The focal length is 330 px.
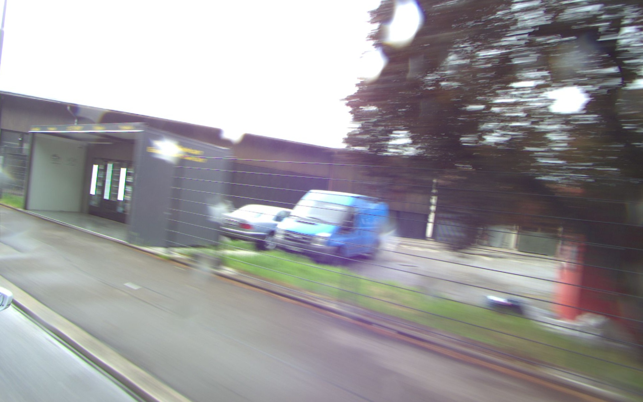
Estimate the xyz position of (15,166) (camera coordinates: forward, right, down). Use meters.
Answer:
(10.90, -10.14, -1.38)

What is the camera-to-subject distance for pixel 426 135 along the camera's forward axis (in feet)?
13.5

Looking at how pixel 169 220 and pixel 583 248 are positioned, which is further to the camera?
pixel 169 220

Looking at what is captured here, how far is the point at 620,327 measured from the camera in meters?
5.56

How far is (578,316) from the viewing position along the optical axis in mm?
6147

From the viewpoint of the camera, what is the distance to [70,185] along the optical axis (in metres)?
11.1

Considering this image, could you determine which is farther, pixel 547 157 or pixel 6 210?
pixel 6 210

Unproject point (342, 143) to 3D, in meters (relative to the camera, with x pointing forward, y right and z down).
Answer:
(5.83, 0.34, -1.13)

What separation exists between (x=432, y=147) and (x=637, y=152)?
7.56 ft

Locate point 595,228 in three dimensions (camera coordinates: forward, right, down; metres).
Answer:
(5.10, 4.22, 0.28)

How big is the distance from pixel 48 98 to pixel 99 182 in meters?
19.5

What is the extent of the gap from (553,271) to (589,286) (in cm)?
1420

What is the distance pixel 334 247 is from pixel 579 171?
5.89 metres

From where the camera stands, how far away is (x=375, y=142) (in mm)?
5406

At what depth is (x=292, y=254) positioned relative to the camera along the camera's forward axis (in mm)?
9230

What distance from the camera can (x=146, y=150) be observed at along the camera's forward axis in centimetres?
711

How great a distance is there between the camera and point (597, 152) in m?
4.35

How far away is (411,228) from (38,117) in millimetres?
27905

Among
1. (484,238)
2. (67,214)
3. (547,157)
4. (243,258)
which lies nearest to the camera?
(484,238)

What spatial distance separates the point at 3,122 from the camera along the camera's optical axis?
2142 cm

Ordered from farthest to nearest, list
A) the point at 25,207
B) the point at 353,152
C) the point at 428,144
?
1. the point at 25,207
2. the point at 353,152
3. the point at 428,144

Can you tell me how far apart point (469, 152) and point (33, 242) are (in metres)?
8.50

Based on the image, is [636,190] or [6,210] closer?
[636,190]
